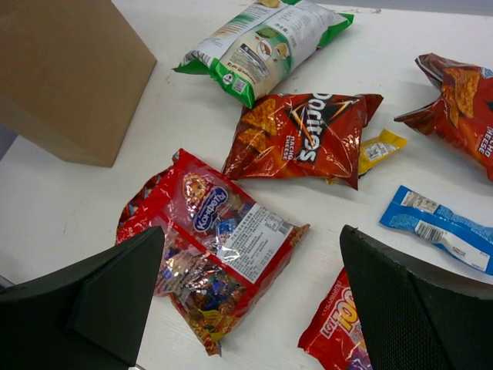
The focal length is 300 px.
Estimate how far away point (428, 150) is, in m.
0.432
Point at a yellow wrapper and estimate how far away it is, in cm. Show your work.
Pixel: (380, 148)
Endpoints: (370, 139), (384, 160)
Size in pixels = √((384 − 370)² + (160 − 139)²) = 25 px
Real size ≈ 3.6 cm
Depth = focal length × real size ÷ size in pixels = 300 × 3.6 ÷ 25 = 43.2 cm
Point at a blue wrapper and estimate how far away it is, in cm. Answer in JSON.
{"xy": [435, 227], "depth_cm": 36.9}
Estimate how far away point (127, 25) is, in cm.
54.2
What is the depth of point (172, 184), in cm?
44.5
